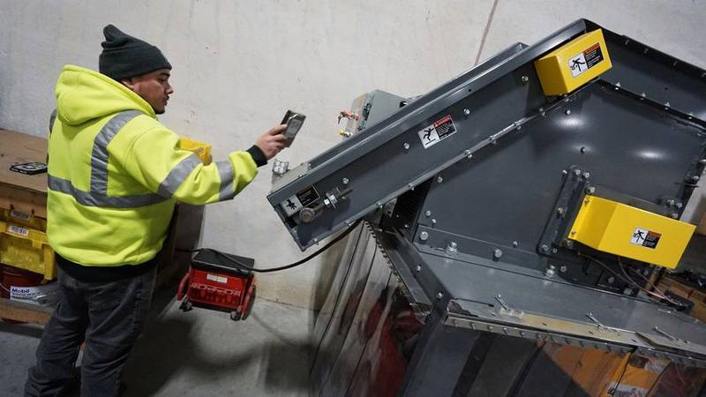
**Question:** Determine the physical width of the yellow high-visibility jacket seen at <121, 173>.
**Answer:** Just about 52 centimetres.

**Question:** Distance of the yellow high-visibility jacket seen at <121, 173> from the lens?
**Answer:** 126 centimetres from the camera.

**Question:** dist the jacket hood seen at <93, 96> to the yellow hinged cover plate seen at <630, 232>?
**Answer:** About 167 centimetres.

